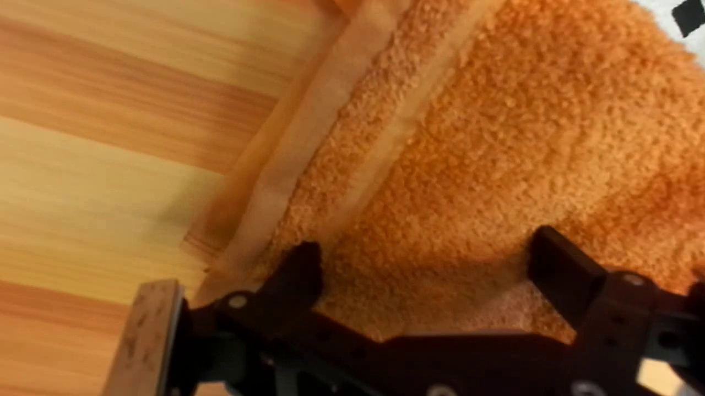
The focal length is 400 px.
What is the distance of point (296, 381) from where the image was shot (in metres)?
0.09

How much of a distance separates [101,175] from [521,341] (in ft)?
0.46

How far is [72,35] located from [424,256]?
13.5 cm

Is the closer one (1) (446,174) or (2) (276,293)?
(2) (276,293)

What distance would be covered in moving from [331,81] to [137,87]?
0.06 m

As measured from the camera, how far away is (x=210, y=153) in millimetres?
141

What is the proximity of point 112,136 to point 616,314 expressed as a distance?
0.511 ft

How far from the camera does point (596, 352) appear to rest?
8.0 centimetres

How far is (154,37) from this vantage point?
0.13 m

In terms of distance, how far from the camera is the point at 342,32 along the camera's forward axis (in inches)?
5.18

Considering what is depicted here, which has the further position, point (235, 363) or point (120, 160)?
point (120, 160)

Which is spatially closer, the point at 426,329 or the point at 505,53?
the point at 505,53

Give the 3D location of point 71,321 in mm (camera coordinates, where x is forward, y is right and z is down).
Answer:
(156, -108, 48)

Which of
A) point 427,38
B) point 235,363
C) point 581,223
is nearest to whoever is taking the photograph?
point 235,363

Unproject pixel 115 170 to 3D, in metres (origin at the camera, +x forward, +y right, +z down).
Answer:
(0.140, -0.082, -0.010)

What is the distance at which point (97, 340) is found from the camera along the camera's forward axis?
16.0 cm

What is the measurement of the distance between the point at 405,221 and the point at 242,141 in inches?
2.50

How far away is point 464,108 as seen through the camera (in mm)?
134

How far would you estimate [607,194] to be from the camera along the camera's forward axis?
0.473ft

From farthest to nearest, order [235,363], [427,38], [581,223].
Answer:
[581,223]
[427,38]
[235,363]

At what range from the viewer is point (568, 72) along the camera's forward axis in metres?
0.13

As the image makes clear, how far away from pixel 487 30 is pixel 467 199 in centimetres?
5.5

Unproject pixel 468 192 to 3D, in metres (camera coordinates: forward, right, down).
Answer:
(0.140, 0.041, -0.002)
